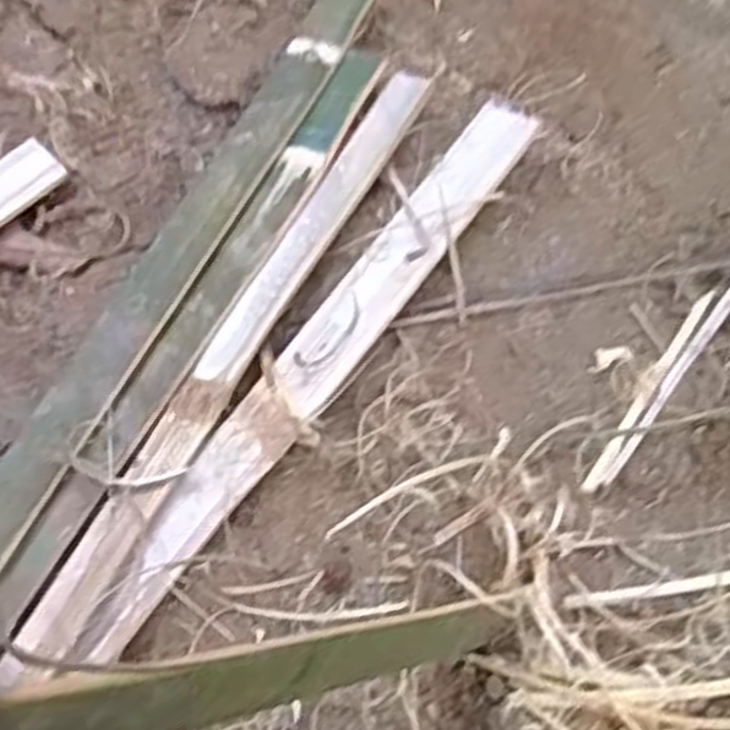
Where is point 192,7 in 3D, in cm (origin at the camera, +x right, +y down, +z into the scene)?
(-10.3, -21.4, 58.2)

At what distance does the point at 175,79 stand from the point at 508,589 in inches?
13.65

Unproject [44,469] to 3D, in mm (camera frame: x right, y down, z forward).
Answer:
(-152, 50, 457)

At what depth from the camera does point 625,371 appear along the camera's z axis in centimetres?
48.6

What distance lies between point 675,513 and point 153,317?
0.906ft

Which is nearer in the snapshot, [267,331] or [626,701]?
[626,701]

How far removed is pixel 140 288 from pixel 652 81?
1.070 ft

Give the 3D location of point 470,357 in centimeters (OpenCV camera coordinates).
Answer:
(5.5, -0.4, 49.6)

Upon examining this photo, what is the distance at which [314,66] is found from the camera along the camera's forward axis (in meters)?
0.543

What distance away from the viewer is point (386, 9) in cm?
58.9

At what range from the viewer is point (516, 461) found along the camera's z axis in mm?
464

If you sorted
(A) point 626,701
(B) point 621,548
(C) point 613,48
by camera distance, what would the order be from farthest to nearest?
(C) point 613,48 → (B) point 621,548 → (A) point 626,701

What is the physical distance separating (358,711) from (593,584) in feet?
0.406

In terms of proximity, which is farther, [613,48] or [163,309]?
[613,48]

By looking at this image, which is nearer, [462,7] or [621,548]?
[621,548]

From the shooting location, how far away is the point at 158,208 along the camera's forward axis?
1.753 ft

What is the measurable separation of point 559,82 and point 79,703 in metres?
0.459

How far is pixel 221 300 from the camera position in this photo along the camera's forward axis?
49.6cm

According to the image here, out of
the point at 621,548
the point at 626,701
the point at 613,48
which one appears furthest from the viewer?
the point at 613,48

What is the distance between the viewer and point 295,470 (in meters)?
0.471

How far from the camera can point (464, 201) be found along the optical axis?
0.506 m

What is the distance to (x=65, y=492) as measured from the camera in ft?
1.499

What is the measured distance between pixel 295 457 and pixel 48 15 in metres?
0.321
